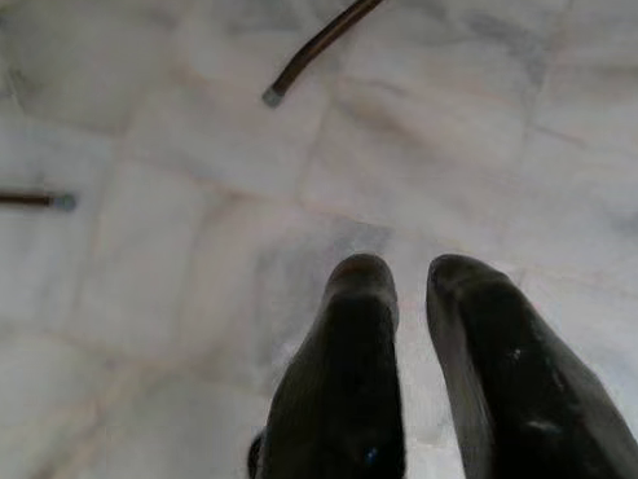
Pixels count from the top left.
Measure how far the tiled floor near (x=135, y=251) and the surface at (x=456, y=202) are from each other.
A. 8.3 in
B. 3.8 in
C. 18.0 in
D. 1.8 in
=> C
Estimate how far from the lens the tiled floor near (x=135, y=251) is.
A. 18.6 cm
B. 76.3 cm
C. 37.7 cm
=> B
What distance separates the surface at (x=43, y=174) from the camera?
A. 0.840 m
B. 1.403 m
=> A
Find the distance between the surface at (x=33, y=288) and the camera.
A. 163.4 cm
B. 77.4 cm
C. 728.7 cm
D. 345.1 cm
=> B
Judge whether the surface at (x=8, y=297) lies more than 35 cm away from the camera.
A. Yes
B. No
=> A
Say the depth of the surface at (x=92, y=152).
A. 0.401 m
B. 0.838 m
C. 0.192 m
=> B
